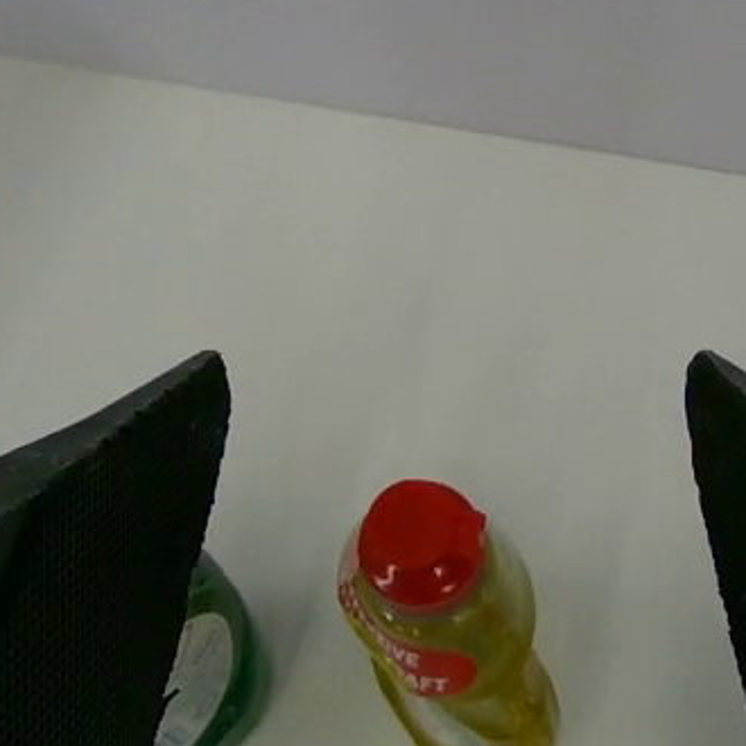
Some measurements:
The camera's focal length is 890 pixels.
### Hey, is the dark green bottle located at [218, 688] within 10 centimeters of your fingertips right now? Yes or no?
no

